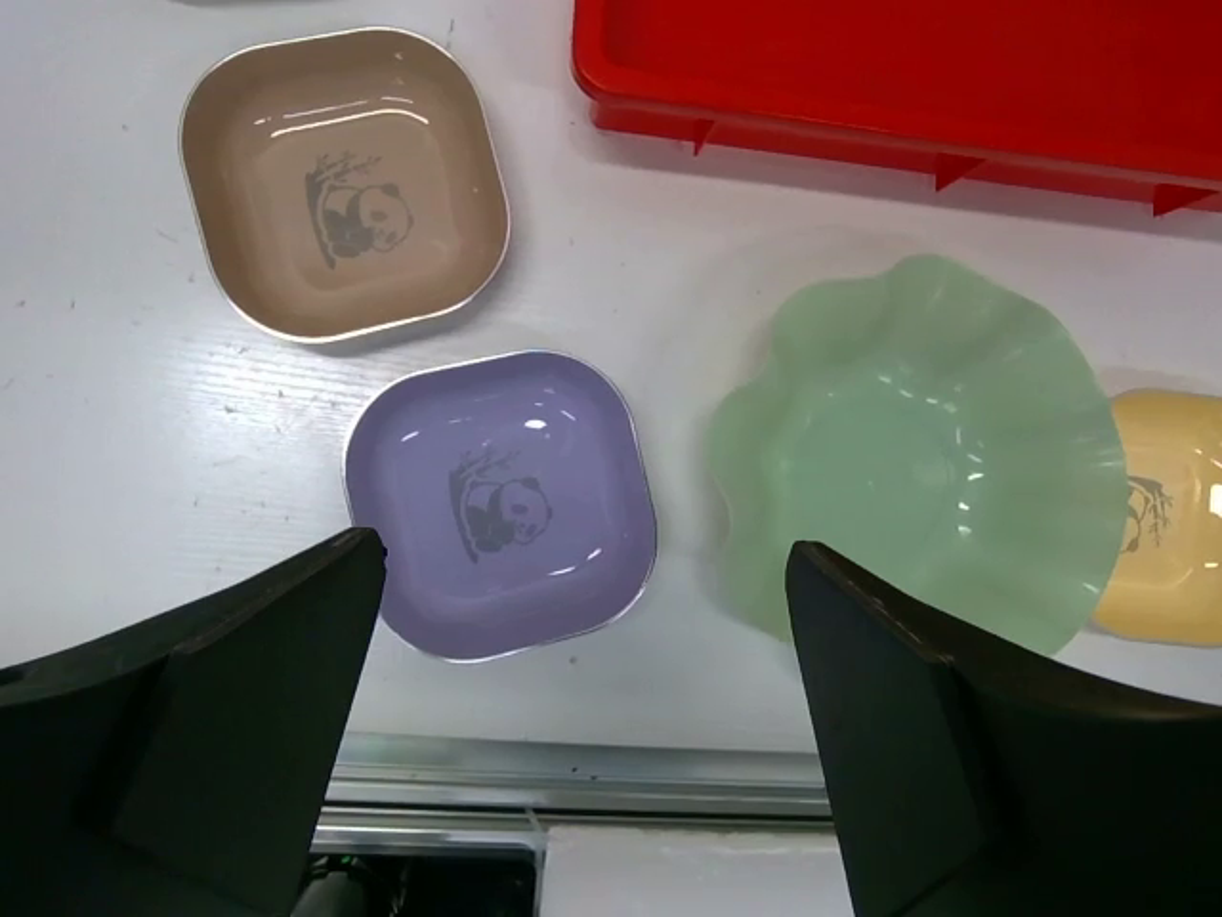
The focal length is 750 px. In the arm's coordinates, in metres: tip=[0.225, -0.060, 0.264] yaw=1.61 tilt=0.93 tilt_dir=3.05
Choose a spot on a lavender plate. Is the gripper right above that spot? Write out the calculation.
Lavender plate: pixel (501, 507)
Spot straight below the gripper: (520, 514)
Gap right in the image: about -0.010 m
Gap up in the image: about 0.003 m
Image right, in the arm's axes = (cos(yaw), sin(yaw)) = (cos(1.61), sin(1.61)) = (-0.039, 0.999)
Image up, in the arm's axes = (-sin(yaw), cos(yaw)) = (-0.999, -0.039)
Move = gap right * image right + gap up * image up = -0.010 * (-0.039, 0.999) + 0.003 * (-0.999, -0.039) = (-0.003, -0.010) m
Goal = tip + move = (0.225, -0.060) + (-0.003, -0.010) = (0.222, -0.070) m
Length of the move = sqrt((-0.003)^2 + (-0.010)^2) = 0.010 m
Lined up (within 0.02 m)? 0.010 < 0.02, so yes
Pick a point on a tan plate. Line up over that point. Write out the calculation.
Tan plate: pixel (344, 182)
Spot straight below the gripper: (520, 514)
Gap right in the image: about -0.093 m
Gap up in the image: about 0.171 m
Image right, in the arm's axes = (cos(yaw), sin(yaw)) = (cos(1.61), sin(1.61)) = (-0.039, 0.999)
Image up, in the arm's axes = (-sin(yaw), cos(yaw)) = (-0.999, -0.039)
Move = gap right * image right + gap up * image up = -0.093 * (-0.039, 0.999) + 0.171 * (-0.999, -0.039) = (-0.167, -0.100) m
Goal = tip + move = (0.225, -0.060) + (-0.167, -0.100) = (0.058, -0.160) m
Length of the move = sqrt((-0.167)^2 + (-0.100)^2) = 0.195 m
Lined up before moving (within 0.02 m)? 0.195 >= 0.02, so no
